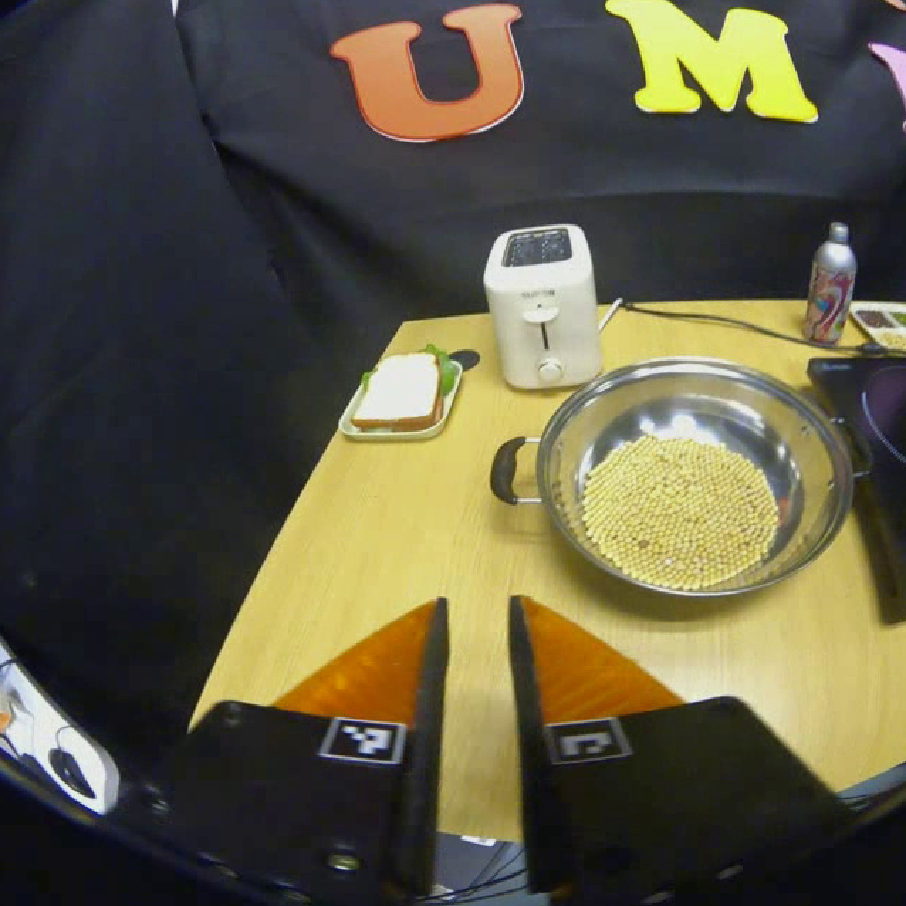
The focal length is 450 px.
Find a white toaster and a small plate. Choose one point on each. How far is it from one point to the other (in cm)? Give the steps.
White toaster: at (540, 264), depth: about 50.2 cm
Small plate: at (351, 430), depth: about 53.8 cm
Difference in the image plane: about 31.8 cm
Depth difference = 53.8 - 50.2 = 3.6 cm
Straight-line distance = sqrt(difference in the image plane^2 + depth difference^2) = sqrt(31.8^2 + 3.6^2) = 32.0 cm
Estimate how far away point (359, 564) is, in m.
0.39
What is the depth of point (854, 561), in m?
0.28
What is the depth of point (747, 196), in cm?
62.7
